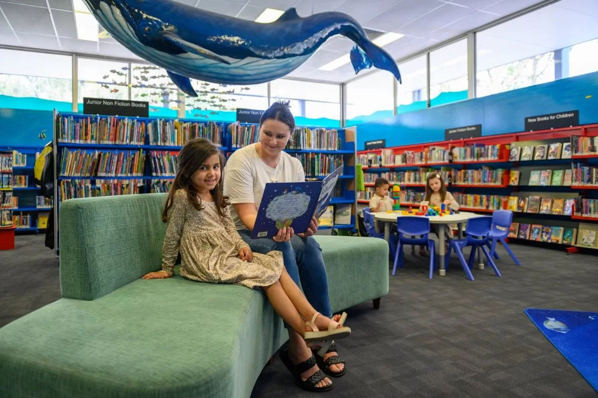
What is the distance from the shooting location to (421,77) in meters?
8.73

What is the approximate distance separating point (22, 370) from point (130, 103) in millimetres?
4242

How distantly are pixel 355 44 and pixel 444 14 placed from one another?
168 inches

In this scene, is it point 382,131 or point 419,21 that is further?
point 382,131

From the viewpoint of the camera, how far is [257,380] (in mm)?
1805

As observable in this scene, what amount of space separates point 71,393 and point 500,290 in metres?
3.28

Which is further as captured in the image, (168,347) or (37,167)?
(37,167)

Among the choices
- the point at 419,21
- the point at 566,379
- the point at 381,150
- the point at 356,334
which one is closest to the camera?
the point at 566,379

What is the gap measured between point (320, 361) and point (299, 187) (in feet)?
2.80

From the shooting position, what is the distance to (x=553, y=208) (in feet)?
18.2

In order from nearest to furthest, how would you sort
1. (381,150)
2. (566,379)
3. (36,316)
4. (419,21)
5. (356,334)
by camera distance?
(36,316), (566,379), (356,334), (419,21), (381,150)

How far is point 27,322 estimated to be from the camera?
1.17 meters

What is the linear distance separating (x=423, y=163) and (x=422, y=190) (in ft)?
2.54

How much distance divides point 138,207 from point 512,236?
580 cm

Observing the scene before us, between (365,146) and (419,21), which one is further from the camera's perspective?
(365,146)

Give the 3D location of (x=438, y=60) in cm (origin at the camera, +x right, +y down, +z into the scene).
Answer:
(287, -284, 816)

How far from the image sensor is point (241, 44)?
2.24m

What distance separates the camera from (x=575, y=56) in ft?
21.8

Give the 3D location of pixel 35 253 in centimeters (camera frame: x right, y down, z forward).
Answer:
(-344, 71, 520)

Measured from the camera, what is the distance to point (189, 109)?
8.50 metres

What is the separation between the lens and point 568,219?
5.53 meters

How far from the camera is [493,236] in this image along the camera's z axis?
13.8 ft

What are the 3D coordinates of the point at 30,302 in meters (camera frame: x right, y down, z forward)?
(-2.00, 0.77, 2.97)
